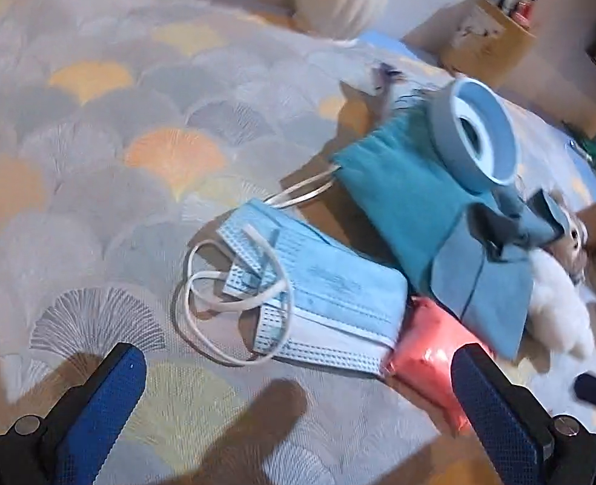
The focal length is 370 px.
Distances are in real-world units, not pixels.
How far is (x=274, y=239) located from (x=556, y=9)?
1.860 ft

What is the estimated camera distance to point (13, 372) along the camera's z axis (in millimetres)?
104

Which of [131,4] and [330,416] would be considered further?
[131,4]

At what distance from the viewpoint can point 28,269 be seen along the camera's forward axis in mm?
126

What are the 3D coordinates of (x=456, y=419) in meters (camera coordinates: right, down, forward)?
(0.081, 0.090, 0.162)

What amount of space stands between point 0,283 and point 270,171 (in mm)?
149

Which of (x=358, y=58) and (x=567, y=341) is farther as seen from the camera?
(x=358, y=58)

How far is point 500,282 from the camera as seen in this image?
181 mm

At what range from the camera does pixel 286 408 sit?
140mm

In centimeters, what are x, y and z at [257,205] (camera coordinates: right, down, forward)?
(-1.8, -1.6, 16.5)

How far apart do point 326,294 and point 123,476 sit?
11.2 cm

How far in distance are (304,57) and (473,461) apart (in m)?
0.311

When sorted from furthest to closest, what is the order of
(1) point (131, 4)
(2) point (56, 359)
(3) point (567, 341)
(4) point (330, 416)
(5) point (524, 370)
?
(1) point (131, 4)
(5) point (524, 370)
(3) point (567, 341)
(4) point (330, 416)
(2) point (56, 359)

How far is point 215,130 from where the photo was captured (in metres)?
0.205

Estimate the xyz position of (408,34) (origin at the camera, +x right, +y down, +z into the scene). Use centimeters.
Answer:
(14.6, -27.3, 42.0)

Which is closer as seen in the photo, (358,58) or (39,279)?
(39,279)

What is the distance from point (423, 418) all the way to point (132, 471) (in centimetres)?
13.0

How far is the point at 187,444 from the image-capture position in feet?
0.389

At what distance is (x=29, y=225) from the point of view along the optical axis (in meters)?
0.135

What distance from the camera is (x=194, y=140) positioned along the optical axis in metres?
0.195

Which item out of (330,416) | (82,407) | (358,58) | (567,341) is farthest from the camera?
(358,58)

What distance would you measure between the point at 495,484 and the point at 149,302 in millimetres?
197

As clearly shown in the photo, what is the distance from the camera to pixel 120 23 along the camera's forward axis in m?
0.230
